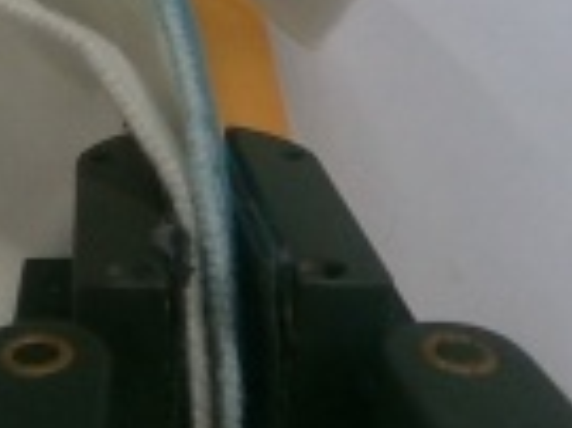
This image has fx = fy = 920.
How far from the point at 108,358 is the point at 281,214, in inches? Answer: About 1.0 in
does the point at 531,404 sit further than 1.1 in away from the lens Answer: Yes
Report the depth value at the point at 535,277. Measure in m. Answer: About 0.223 m
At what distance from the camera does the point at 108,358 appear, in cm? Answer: About 7.1 cm
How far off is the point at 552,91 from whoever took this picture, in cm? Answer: About 24.6 cm
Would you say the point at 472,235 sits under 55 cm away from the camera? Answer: Yes
